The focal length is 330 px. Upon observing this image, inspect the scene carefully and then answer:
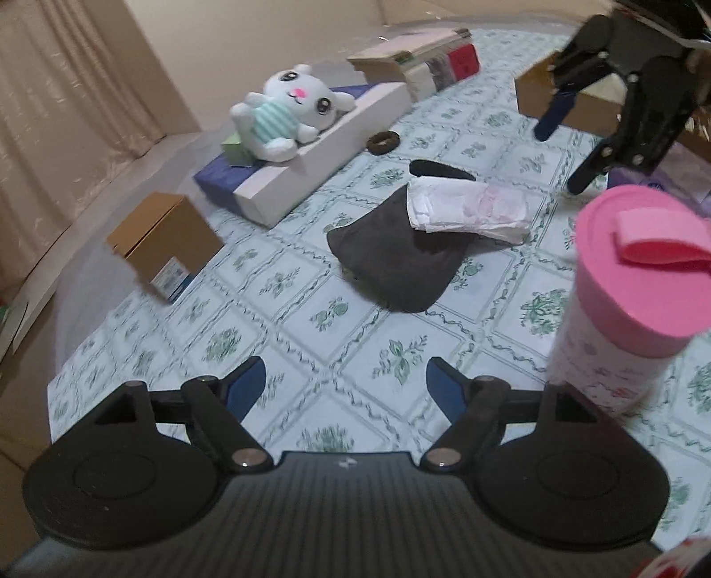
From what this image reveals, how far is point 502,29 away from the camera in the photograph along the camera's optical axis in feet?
2.77

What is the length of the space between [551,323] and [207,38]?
4.545 feet

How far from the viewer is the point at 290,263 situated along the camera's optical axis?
0.39 meters

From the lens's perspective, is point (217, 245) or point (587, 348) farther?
point (217, 245)

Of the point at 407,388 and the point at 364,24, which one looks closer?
the point at 407,388

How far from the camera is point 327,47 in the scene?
1292mm

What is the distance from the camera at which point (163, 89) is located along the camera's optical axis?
1034 mm

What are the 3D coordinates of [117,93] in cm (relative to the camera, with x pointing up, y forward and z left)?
(99.2, 122.1, 120.2)

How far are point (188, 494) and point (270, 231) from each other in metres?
0.42

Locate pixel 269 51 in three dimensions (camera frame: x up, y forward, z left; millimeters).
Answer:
(971, 1127, 325)

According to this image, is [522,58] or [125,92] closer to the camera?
[522,58]

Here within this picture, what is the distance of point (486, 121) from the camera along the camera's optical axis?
443 mm

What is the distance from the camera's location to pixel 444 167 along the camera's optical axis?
0.30 m

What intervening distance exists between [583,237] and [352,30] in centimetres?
175.0

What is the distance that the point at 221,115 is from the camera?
1124mm

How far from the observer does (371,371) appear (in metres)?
0.26

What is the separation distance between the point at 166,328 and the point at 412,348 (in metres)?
0.32

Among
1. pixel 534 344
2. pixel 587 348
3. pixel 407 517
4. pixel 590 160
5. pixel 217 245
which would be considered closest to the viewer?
pixel 407 517

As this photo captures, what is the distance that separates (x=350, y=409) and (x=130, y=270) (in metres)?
0.53

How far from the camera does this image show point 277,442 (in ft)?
0.80

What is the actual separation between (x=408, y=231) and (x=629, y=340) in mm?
207

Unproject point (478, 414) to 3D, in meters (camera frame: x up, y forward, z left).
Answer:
(-0.034, 0.075, -0.034)

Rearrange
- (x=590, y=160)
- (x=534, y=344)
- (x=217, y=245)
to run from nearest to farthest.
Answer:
(x=590, y=160) → (x=534, y=344) → (x=217, y=245)
